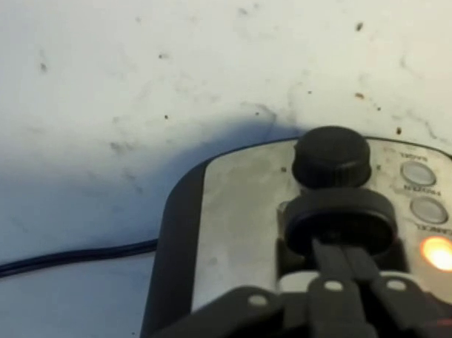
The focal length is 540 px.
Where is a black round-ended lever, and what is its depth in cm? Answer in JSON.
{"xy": [340, 202], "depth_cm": 17.4}
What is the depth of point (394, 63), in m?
0.217
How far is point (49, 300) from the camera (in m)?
0.331
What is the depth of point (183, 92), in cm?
23.2
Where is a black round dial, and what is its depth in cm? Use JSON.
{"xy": [331, 158], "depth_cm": 18.7}
